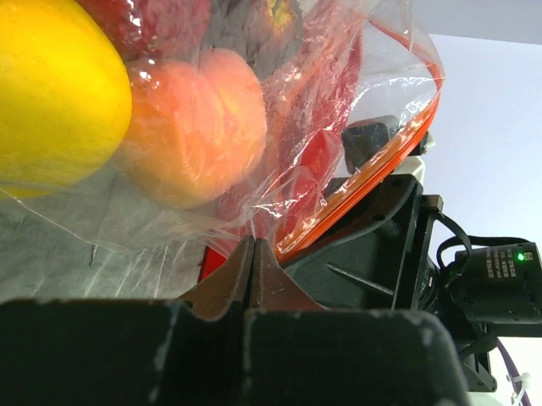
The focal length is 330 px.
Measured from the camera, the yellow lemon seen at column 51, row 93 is 7.9 cm away.
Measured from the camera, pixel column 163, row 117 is 10.8 cm away.
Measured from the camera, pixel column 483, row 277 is 23.3 cm away.
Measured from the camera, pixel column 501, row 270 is 22.8 cm away.
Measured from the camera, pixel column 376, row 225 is 18.5 cm away.
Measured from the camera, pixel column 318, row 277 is 16.4 cm away.
